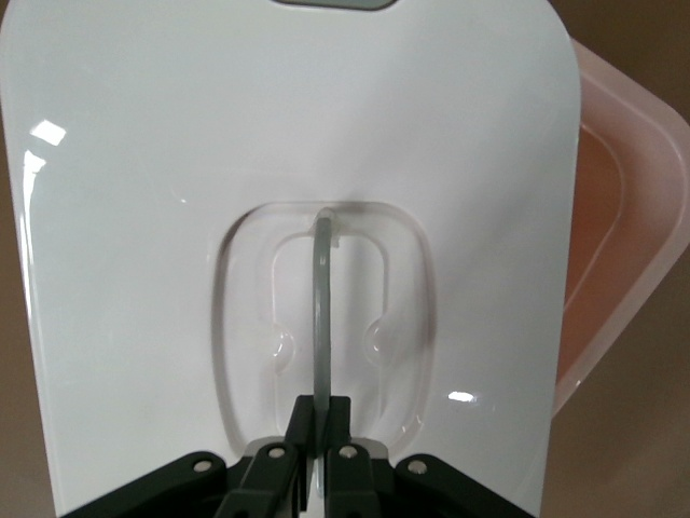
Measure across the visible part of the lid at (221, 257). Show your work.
Actual size ≈ 22.1 cm
Edge pixels: (21, 257), (566, 257)
Size in the image = 566 - 21 = 545 px
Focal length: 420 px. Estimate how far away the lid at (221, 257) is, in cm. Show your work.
Depth = focal length · actual size / size in the image = 420 · 22.1 / 545 = 17.0 cm
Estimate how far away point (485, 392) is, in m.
0.198
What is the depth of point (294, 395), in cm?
18.5
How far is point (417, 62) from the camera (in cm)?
16.2
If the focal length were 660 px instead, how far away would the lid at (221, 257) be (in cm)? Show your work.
Depth = focal length · actual size / size in the image = 660 · 22.1 / 545 = 26.8 cm
